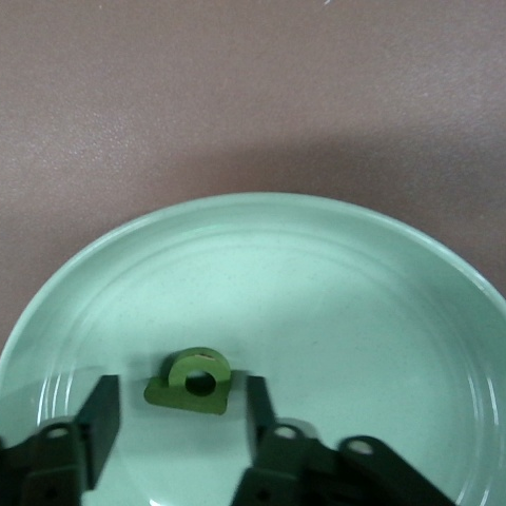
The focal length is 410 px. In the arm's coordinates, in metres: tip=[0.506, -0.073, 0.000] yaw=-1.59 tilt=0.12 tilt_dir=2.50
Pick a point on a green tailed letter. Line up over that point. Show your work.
Green tailed letter: at (191, 381)
Spot straight below the gripper: (182, 408)
Gap right in the image ≈ 0.005 m
Gap up in the image ≈ 0.015 m
Image right, in the arm's axes = (cos(yaw), sin(yaw)) = (cos(-1.59), sin(-1.59)) = (-0.019, -1.000)
Image up, in the arm's axes = (-sin(yaw), cos(yaw)) = (1.000, -0.019)
Move = gap right × image right + gap up × image up = 0.005 × (-0.019, -1.000) + 0.015 × (1.000, -0.019) = (0.015, -0.005) m
New position = tip + move = (0.506, -0.073) + (0.015, -0.005) = (0.521, -0.078) m
Distance to move = √(0.015² + (-0.005)²) = 0.016 m
Already lined up (within 0.02 m)? 0.016 < 0.02, so yes
